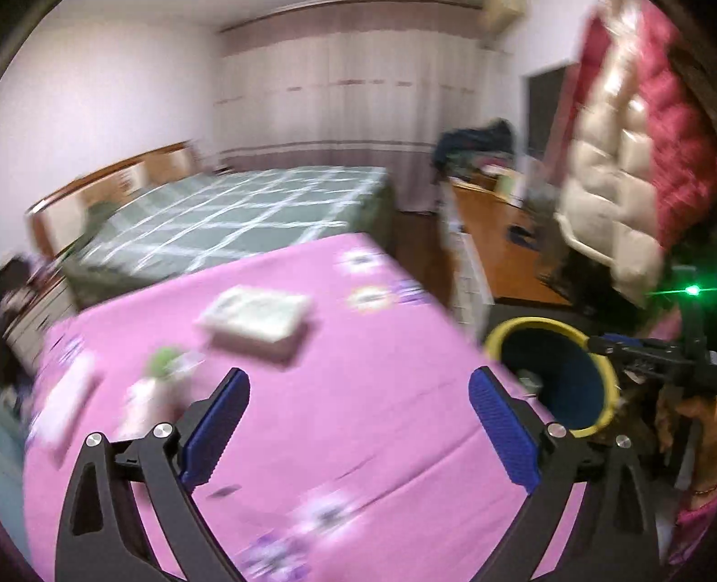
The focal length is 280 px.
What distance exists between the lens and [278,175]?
207.3cm

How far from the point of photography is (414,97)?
2352 millimetres

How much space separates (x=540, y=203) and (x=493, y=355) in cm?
146.0

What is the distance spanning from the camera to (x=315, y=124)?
8.847ft

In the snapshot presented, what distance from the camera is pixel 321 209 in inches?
48.37

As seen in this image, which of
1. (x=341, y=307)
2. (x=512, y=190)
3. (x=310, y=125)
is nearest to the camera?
(x=341, y=307)

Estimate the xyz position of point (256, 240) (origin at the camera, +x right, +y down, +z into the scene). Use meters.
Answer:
(-0.376, -0.188, 0.978)

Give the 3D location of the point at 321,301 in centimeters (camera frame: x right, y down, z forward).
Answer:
(-5.0, 1.5, 37.6)

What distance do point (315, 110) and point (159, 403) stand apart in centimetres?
320.7

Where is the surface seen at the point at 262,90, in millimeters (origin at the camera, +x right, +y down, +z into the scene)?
(-1116, -2355, 2513)

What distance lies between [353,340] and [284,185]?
171.7 centimetres

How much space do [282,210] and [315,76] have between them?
2.265 meters

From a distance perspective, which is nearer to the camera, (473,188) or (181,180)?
(473,188)

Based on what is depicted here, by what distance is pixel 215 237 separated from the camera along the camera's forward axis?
1041 mm

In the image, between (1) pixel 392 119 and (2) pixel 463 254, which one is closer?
(2) pixel 463 254

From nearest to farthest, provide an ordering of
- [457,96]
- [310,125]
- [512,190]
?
[512,190] < [457,96] < [310,125]

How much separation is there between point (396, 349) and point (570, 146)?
2.114 ft

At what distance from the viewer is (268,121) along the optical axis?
2720 millimetres

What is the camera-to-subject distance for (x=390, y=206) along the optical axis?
6.863 ft

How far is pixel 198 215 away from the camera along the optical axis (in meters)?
1.372

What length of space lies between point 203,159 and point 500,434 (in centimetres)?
360.6

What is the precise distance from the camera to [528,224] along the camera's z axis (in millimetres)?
1173

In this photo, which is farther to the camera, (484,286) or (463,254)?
(463,254)
